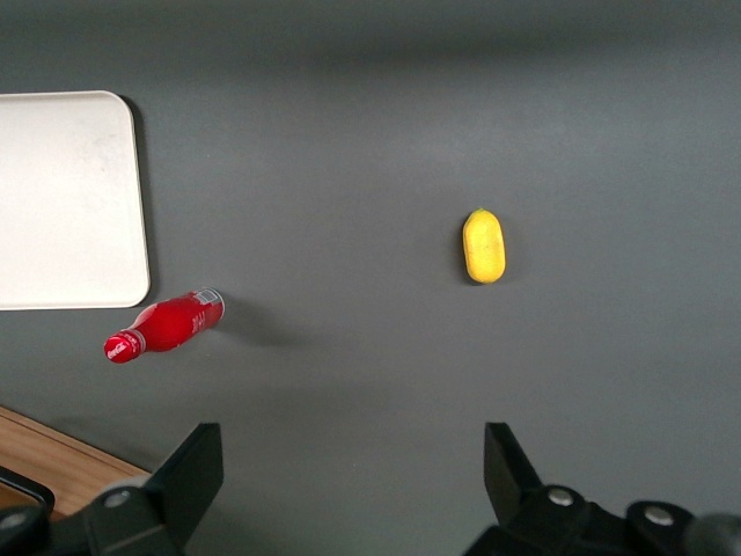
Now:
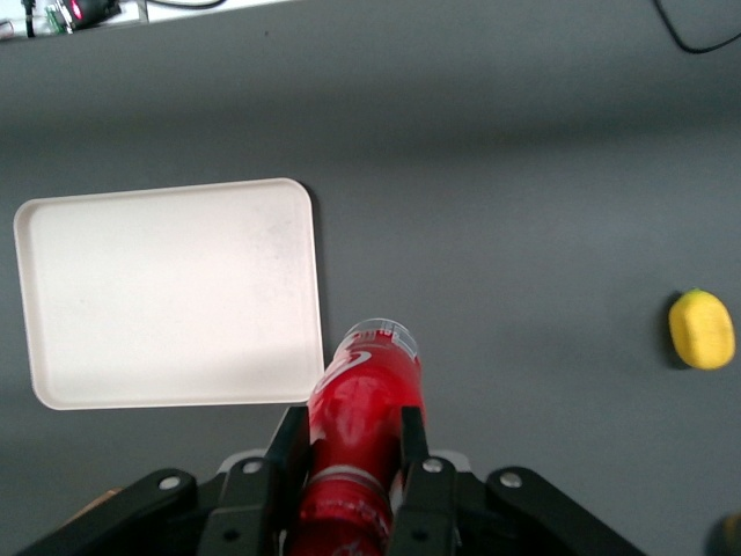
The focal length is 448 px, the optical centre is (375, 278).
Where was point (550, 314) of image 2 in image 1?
[357, 230]
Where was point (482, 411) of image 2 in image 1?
[295, 319]
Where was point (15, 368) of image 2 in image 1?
out of view
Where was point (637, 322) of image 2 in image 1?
[435, 240]
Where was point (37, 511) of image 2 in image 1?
out of view
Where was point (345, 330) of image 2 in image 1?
[169, 241]
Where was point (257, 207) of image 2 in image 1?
[82, 119]
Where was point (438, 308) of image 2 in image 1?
[254, 222]
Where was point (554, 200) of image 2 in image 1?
[361, 122]
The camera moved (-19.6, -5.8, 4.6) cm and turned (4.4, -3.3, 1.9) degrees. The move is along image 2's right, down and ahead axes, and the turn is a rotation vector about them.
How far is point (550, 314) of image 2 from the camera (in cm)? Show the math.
Same point in image 1: (357, 230)
Lens distortion: small
Without the rotation = (357, 230) rotated by (-4.4, 3.3, -1.9) degrees = (382, 265)
Disparity in x = 382 - 550 = -168 px
Pixels from centre = 382 - 375 = 7 px
Depth = (focal length * move right - pixels from centre * move ahead) / disparity = (448 * (-19.6) - 7 * 4.6) / (-168) = (-8780.8 - 32.2) / (-168) = -8813 / (-168) = 52.5 cm
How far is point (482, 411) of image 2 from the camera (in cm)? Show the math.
Same point in image 1: (295, 319)
Lens distortion: small
Without the rotation = (295, 319) rotated by (-4.4, 3.3, -1.9) degrees = (323, 356)
Disparity in x = 323 - 482 = -159 px
Pixels from centre = 323 - 375 = -52 px
Depth = (focal length * move right - pixels from centre * move ahead) / disparity = (448 * (-19.6) - (-52) * 4.6) / (-159) = (-8780.8 - (-239.2)) / (-159) = -8541.6 / (-159) = 53.7 cm
